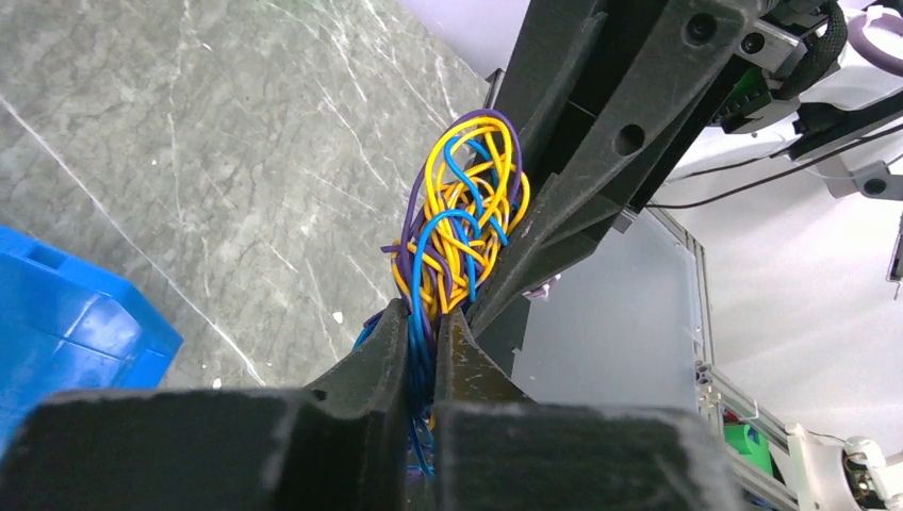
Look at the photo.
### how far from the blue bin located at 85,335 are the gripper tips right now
26 cm.

